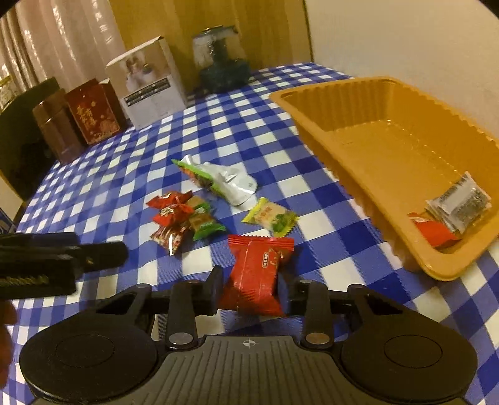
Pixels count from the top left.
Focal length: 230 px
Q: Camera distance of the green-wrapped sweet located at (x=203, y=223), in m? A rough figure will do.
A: Looks like 0.21 m.
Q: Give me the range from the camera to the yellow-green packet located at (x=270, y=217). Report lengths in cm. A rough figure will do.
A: Estimated at 20 cm.
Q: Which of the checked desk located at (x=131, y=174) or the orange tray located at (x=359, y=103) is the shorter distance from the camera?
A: That's the orange tray.
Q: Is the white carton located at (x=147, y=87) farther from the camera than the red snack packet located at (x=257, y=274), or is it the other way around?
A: Looks like the white carton.
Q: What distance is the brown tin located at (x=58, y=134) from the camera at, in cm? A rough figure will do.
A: Estimated at 41 cm.
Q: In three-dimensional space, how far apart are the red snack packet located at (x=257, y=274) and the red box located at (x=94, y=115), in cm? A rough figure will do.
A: About 56 cm, straight-line.
